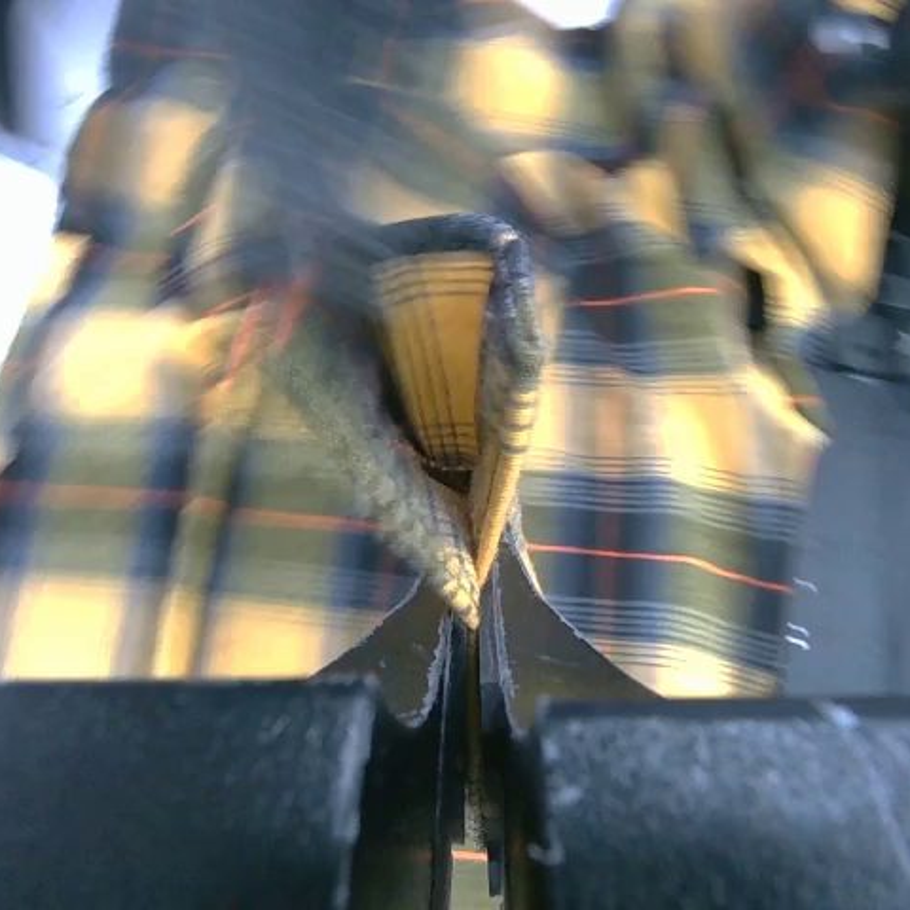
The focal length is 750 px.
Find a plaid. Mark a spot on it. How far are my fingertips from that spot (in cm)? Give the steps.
Where the fingertips would meet: at (476, 550), depth ≈ 14.9 cm
Plaid: at (205, 421), depth ≈ 35.6 cm
Forward = object depth − fingertip depth = 35.6 − 14.9 = 20.7 cm
Right of the fingertips ≈ -13.2 cm
Down from the fingertips ≈ -3.6 cm
Straight-line distance = √(forward² + right² + down²) = √(20.7² + (-13.2)² + (-3.6)²) = 24.8 cm
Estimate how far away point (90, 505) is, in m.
0.349
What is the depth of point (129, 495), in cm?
34.8
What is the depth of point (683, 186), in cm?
36.3
